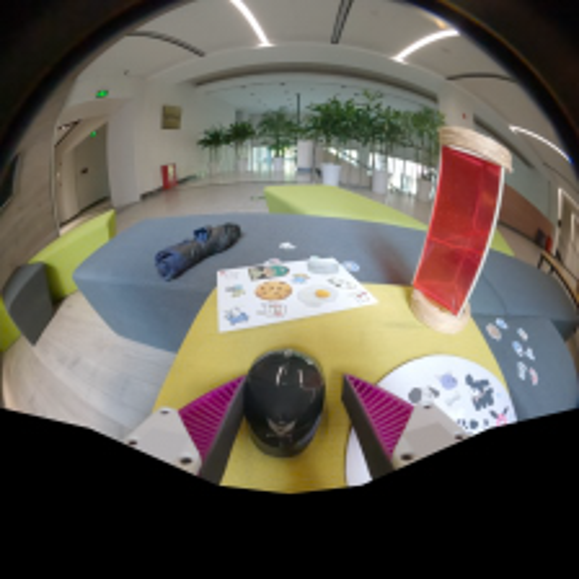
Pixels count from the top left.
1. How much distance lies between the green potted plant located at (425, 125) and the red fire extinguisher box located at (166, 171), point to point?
roughly 5.20 m
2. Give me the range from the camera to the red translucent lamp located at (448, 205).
roughly 0.20 m
